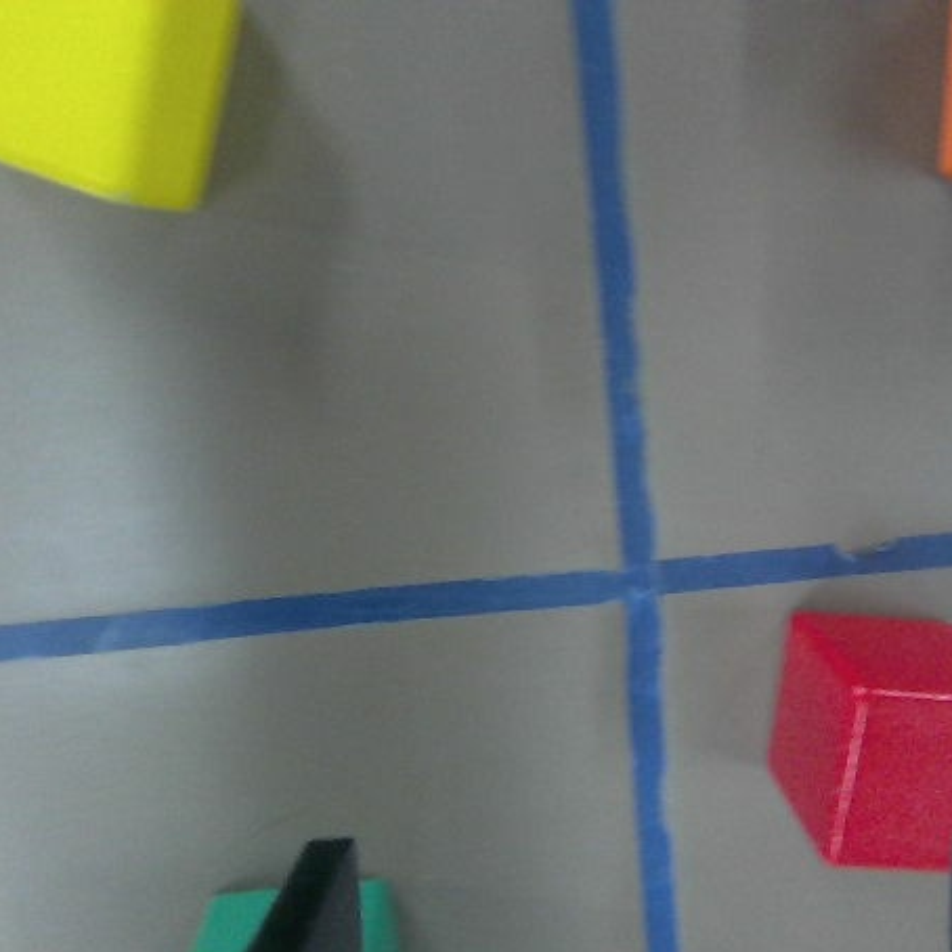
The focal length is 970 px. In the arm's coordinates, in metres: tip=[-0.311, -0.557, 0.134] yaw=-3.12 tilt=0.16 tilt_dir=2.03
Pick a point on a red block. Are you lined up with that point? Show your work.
Red block: at (909, 734)
Spot straight below the gripper: (583, 587)
Error right in the image ≈ 0.079 m
Error up in the image ≈ -0.025 m
Image right, in the arm's axes = (cos(yaw), sin(yaw)) = (cos(-3.12), sin(-3.12)) = (-1.000, -0.022)
Image up, in the arm's axes = (-sin(yaw), cos(yaw)) = (0.022, -1.000)
Move = error right × image right + error up × image up = 0.079 × (-1.000, -0.022) + (-0.025) × (0.022, -1.000) = (-0.080, 0.023) m
Goal = tip + move = (-0.311, -0.557) + (-0.080, 0.023) = (-0.391, -0.534) m
Distance to move = √((-0.080)² + 0.023²) = 0.083 m
Lined up (within 0.02 m)? 0.083 ≥ 0.02, so no
